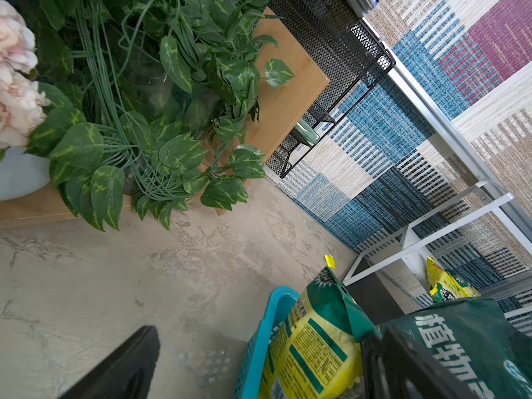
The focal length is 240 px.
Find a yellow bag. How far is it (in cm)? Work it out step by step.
Pixel: (313, 360)
Opposite edges: (276, 333), (350, 384)
Apparent size = √((350 - 276)² + (384 - 333)²) = 90 px
Physical size ≈ 8.6 cm
Distance = focal length × physical size / apparent size = 240 × 8.6 / 90 = 22.9 cm
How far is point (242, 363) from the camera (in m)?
0.322
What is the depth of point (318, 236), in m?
0.683
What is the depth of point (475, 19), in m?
0.437
